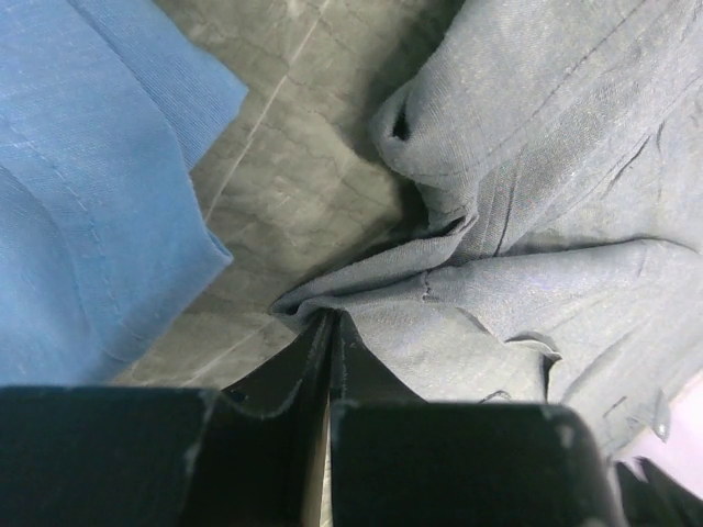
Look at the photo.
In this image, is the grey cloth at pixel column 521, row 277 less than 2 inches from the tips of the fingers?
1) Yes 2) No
2) No
